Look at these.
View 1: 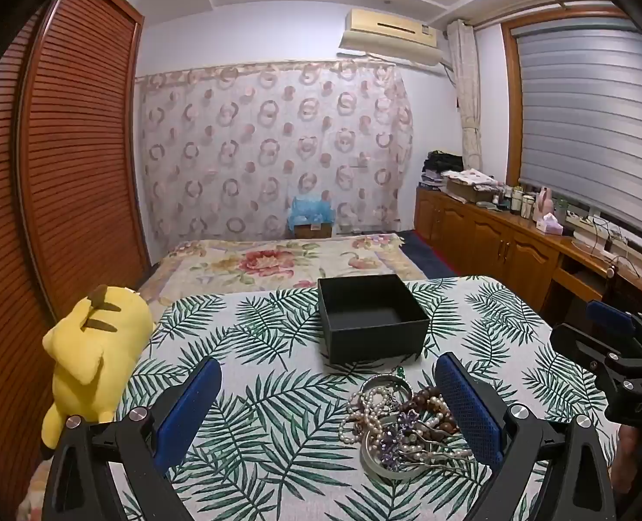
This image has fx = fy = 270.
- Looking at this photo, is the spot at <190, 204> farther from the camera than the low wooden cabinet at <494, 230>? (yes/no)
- yes
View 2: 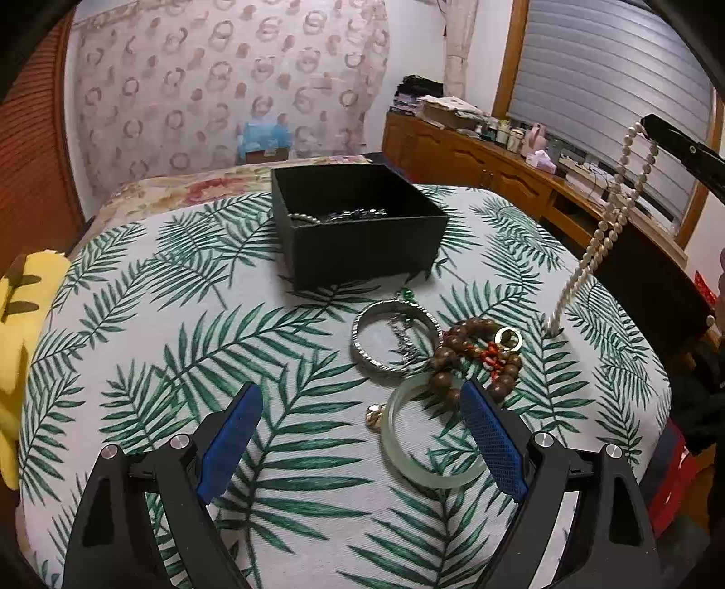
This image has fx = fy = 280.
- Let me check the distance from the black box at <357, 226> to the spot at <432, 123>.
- 1.84 m
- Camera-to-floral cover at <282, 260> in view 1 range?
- 1.31 m
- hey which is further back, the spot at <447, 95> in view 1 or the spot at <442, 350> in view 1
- the spot at <447, 95> in view 1
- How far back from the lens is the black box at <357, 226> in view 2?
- 0.18 m
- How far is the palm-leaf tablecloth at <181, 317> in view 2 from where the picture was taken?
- 0.18 m
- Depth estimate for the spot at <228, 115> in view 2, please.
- 1.41 m
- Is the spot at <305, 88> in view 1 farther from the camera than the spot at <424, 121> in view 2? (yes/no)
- yes
